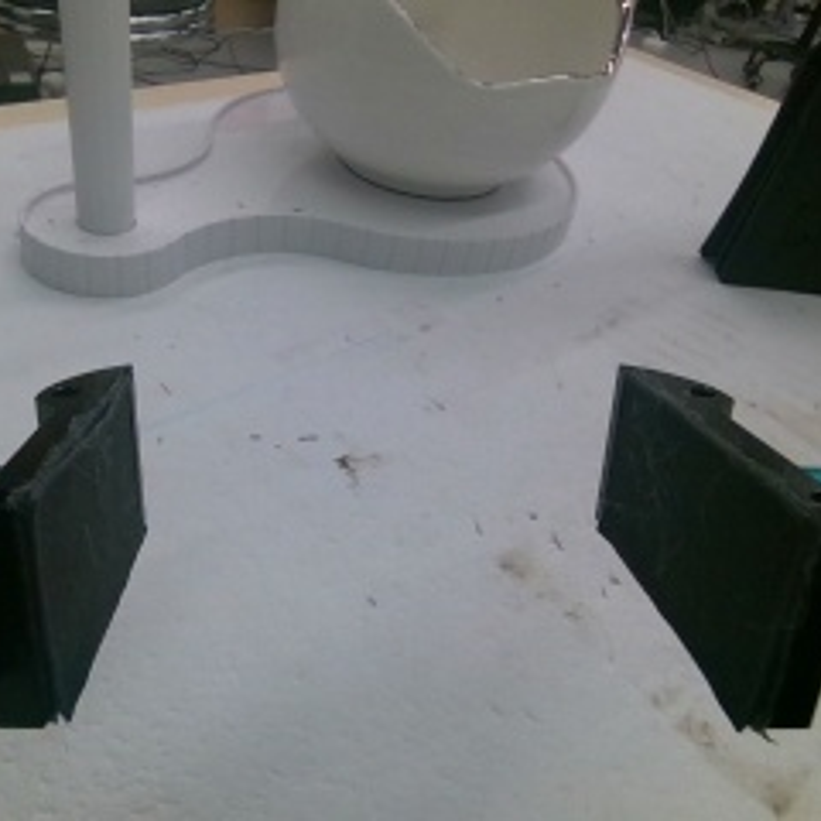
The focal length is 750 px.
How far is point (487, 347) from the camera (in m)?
0.258
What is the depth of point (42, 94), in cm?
193.0
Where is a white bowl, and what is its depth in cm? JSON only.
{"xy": [446, 90], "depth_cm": 25.4}
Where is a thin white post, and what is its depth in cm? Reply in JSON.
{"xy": [104, 217], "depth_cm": 25.3}
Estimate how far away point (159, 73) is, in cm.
218.4
